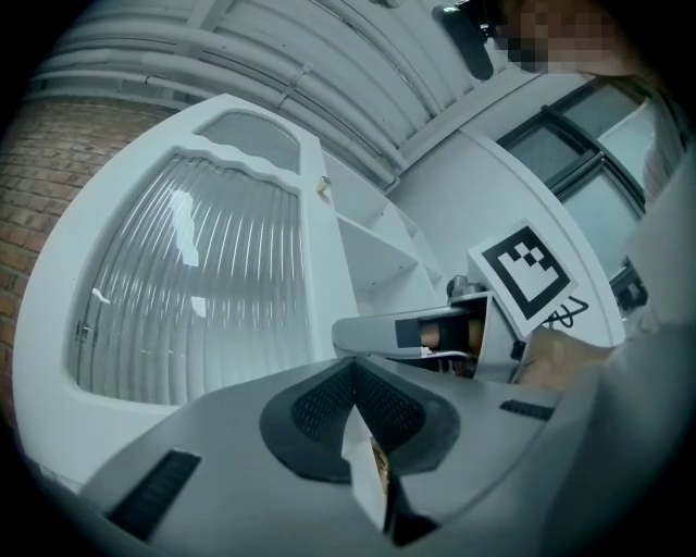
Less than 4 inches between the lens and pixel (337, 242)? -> nope
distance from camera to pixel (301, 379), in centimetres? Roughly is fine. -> 7 centimetres, roughly.
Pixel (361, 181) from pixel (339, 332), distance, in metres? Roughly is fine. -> Roughly 0.59 metres in a straight line.
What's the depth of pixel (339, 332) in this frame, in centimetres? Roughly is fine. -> The camera is 14 centimetres from pixel (339, 332).
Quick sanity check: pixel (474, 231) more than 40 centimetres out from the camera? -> yep
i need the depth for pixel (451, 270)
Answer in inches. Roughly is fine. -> Pixel (451, 270) sits about 39 inches away.
